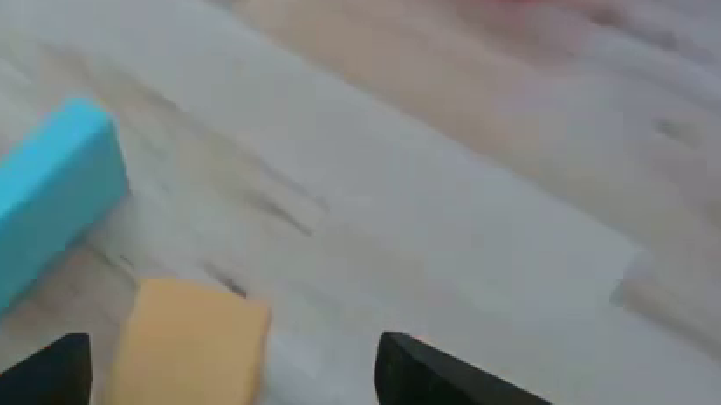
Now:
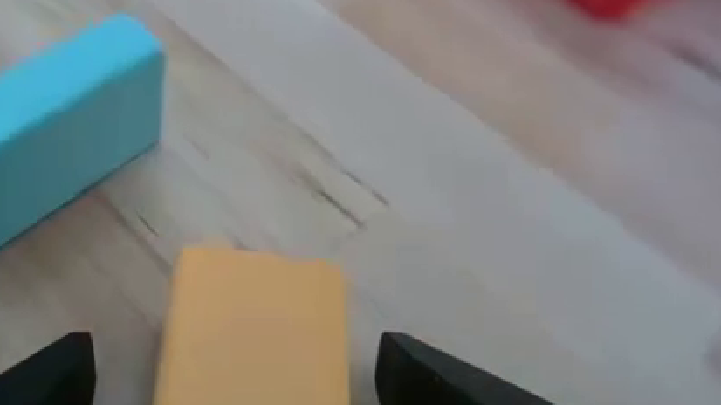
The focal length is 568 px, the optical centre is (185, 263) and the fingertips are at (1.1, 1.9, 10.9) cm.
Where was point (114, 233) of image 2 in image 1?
[102, 272]
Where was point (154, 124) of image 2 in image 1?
[120, 181]
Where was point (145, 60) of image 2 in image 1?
[94, 137]
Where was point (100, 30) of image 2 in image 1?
[58, 120]
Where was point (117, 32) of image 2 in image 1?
[70, 117]
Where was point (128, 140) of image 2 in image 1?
[100, 197]
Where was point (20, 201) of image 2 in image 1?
[20, 266]
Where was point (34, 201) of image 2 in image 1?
[29, 263]
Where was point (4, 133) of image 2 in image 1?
out of view
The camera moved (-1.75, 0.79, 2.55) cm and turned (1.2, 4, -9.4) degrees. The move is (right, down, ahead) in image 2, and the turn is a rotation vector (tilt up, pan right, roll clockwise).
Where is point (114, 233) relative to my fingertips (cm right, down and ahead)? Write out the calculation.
In image 1: (102, 272)
Lens distortion: small
With the camera's turn undone = (102, 272) rotated by (-1.2, -4, 9.4) degrees = (60, 267)
Shift in x = 60 - 114 = -54 px
Pixels from centre = 60 - 185 = -125 px
Depth = (focal length × move right - pixels from centre × move ahead) / shift = (568 × (-1.75) - (-125) × 2.55) / (-54) = (-994 - (-318.75)) / (-54) = -675.25 / (-54) = 12.5 cm
Right of the camera = (x - centre x) × depth / focal length = (114 - 185) × 12.5 / 568 = -1.6 cm
Down from the camera = (y - centre y) × depth / focal length = (233 - 263) × 12.5 / 568 = -0.7 cm
Offset = (right, down, depth) - fingertips = (-1.6, -0.7, 12.5) - (1.1, 1.9, 10.9) = (-2.7, -2.6, 1.6) cm
If I closed now, would that point be between the fingertips? no
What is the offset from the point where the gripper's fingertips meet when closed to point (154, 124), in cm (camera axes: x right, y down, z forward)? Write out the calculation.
In image 1: (120, 181)
Lens distortion: small
With the camera's turn undone = (120, 181) rotated by (-1.2, -4, 9.4) degrees = (93, 180)
Shift in x = 93 - 154 = -61 px
Pixels from centre = 93 - 185 = -92 px
Depth = (focal length × move right - pixels from centre × move ahead) / shift = (568 × (-1.75) - (-92) × 2.55) / (-61) = (-994 - (-234.6)) / (-61) = -759.4 / (-61) = 12.4 cm
Right of the camera = (x - centre x) × depth / focal length = (154 - 185) × 12.4 / 568 = -0.7 cm
Down from the camera = (y - centre y) × depth / focal length = (124 - 263) × 12.4 / 568 = -3.0 cm
Offset = (right, down, depth) - fingertips = (-0.7, -3.0, 12.4) - (1.1, 1.9, 10.9) = (-1.8, -4.9, 1.5) cm
If I closed now, would that point be between the fingertips? no
